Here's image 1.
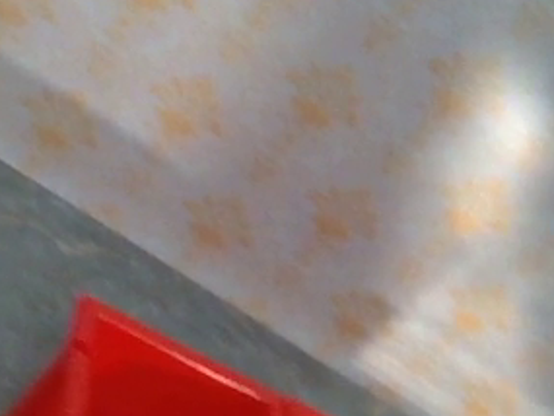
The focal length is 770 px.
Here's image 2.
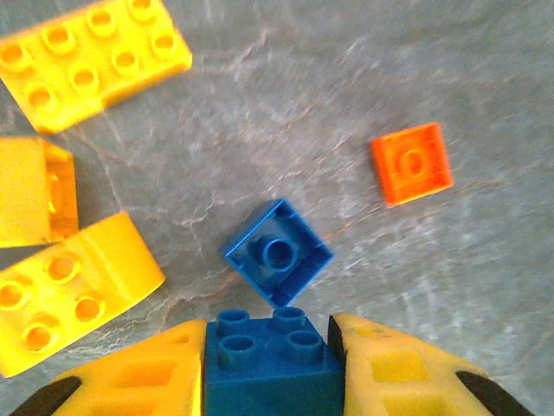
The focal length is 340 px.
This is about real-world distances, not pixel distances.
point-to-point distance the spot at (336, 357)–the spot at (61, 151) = 113 mm
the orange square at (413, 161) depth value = 162 mm
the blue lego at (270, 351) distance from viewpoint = 84 mm
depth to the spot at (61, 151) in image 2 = 119 mm
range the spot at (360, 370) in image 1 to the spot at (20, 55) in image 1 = 371 mm
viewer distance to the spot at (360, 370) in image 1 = 652 mm
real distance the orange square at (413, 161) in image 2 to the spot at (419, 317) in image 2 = 79 mm
